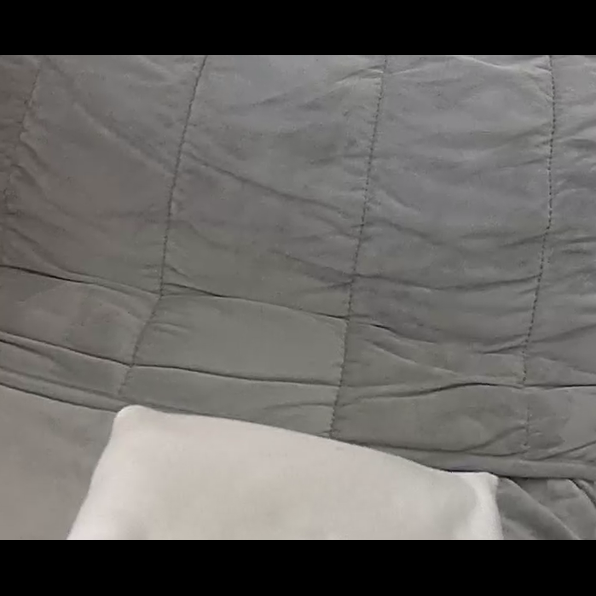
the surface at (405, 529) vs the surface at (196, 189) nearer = surface at (405, 529)
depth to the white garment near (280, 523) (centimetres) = 21
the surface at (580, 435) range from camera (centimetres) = 45
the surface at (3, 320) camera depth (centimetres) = 45
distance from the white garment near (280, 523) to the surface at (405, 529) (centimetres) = 5
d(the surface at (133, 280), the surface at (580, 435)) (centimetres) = 37
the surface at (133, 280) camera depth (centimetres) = 49
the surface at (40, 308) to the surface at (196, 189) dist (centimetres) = 15
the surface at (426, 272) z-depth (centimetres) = 48
